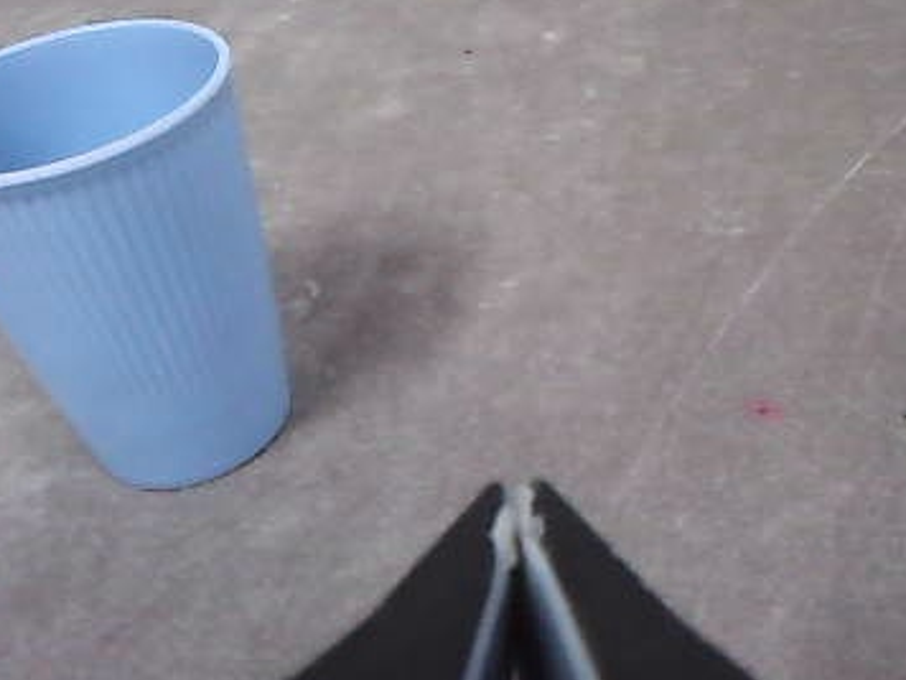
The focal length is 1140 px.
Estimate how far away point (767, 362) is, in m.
0.315
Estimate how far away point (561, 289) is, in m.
0.359
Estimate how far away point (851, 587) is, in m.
0.252
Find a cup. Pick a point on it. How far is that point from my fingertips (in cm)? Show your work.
Where the fingertips would meet: pixel (518, 511), depth ≈ 13.4 cm
Cup: pixel (72, 164), depth ≈ 24.1 cm
Forward = object depth − fingertip depth = 24.1 − 13.4 = 10.7 cm
Right of the fingertips ≈ -9.3 cm
Down from the fingertips ≈ -5.2 cm
Total distance = √(forward² + right² + down²) = √(10.7² + (-9.3)² + (-5.2)²) = 15.1 cm
